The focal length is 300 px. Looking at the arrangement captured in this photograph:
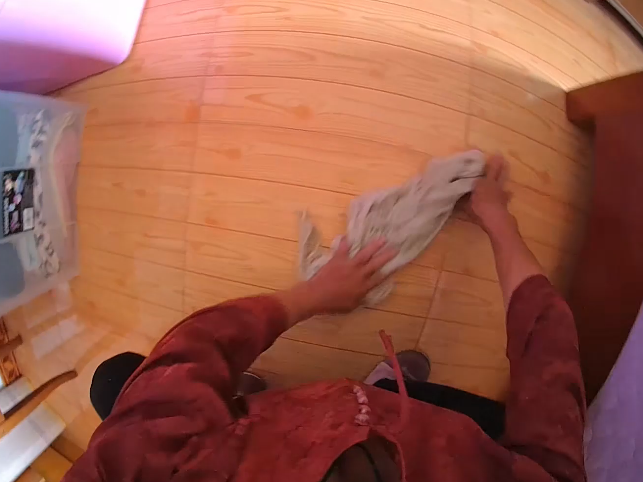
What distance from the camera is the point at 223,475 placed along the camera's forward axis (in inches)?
6.17

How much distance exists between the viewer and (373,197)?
0.50m

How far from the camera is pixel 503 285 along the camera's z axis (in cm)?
35.3

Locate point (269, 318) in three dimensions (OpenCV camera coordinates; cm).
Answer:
(-6.7, 10.1, 37.9)

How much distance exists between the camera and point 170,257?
0.60 m

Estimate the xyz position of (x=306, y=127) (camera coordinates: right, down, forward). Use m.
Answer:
(-0.023, -0.201, 0.509)

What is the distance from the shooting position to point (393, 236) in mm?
496

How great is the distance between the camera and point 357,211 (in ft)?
1.65

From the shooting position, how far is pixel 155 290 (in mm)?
621

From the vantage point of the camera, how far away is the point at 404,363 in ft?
1.79

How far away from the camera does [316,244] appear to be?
0.54 meters

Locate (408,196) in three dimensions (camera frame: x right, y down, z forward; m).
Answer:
(0.147, -0.075, 0.488)
